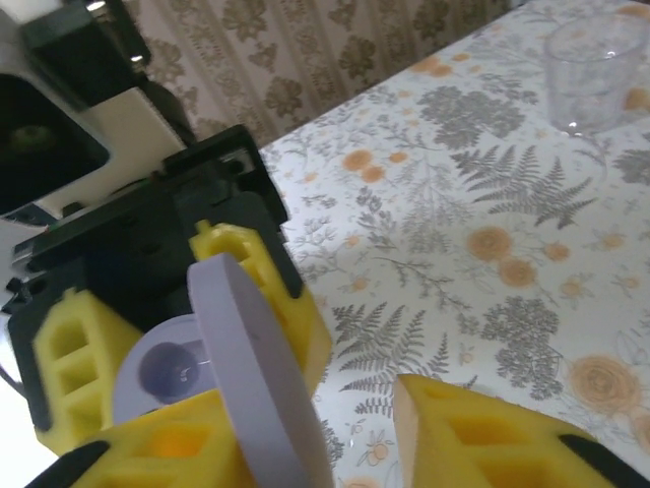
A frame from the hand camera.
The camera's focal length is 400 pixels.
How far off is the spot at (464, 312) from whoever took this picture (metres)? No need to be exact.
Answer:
roughly 0.34 m
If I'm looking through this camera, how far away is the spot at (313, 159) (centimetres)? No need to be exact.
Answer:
roughly 56 cm
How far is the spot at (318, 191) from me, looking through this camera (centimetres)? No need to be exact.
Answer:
roughly 51 cm
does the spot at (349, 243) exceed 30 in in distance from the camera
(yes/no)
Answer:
no
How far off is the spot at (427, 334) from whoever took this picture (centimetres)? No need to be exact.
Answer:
roughly 34 cm
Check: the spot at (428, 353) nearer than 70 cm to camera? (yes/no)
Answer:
yes
